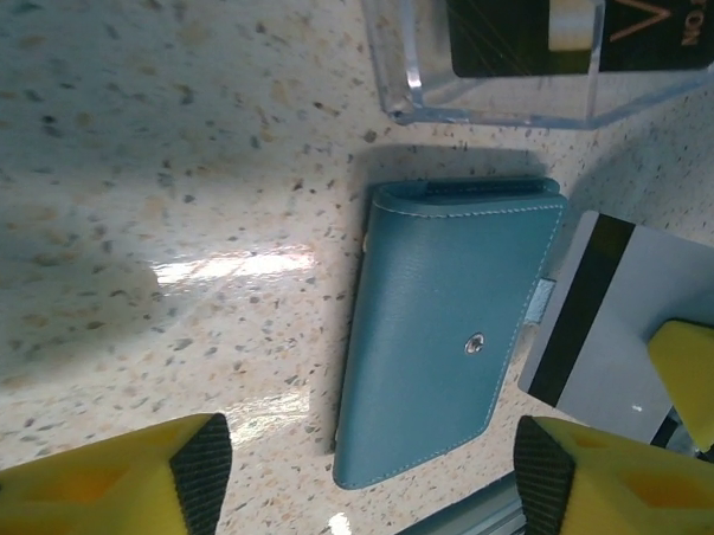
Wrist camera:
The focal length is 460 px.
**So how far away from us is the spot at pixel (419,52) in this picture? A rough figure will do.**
~0.12 metres

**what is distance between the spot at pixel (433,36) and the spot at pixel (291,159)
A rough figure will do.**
~0.05 metres

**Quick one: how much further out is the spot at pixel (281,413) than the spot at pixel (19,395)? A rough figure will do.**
~0.05 metres

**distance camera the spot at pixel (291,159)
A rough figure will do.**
~0.11 metres

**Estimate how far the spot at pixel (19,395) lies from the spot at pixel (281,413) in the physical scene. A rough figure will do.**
~0.07 metres

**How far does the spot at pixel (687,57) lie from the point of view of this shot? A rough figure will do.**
~0.09 metres

